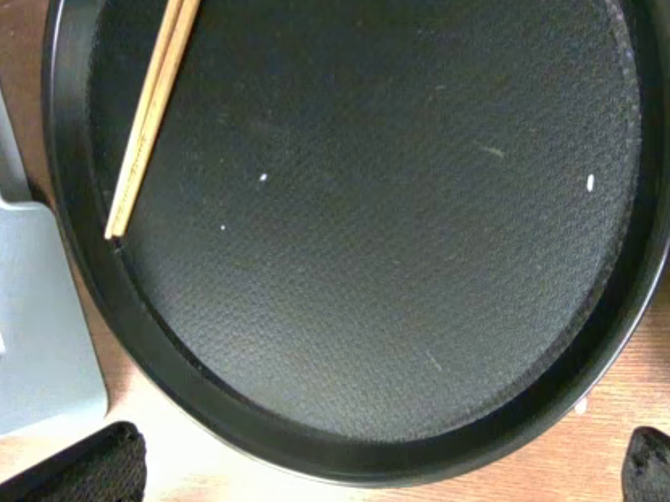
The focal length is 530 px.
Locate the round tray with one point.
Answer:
[354, 455]

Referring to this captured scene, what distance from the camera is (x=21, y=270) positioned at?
0.381 metres

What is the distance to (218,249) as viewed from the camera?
13.09 inches

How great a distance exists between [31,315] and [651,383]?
0.388 meters

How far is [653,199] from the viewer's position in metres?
0.203

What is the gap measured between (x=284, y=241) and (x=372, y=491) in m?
0.161

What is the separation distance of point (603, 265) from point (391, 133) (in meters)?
0.118

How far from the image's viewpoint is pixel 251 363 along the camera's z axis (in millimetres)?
339

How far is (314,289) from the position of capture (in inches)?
11.95

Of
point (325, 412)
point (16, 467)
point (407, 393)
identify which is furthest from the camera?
point (16, 467)

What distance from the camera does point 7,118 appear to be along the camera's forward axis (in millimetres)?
396

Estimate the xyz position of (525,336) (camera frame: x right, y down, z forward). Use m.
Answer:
(0.093, 0.042, 0.248)

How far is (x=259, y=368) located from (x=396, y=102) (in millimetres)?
186

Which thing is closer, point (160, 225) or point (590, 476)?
point (590, 476)

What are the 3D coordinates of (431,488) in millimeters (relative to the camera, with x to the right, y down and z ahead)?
(56, 137, 295)

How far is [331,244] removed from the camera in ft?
0.957

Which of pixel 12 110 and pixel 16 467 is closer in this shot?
pixel 12 110

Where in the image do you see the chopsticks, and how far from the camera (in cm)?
(157,100), 32.6 cm

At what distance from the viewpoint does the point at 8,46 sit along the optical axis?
1.272ft
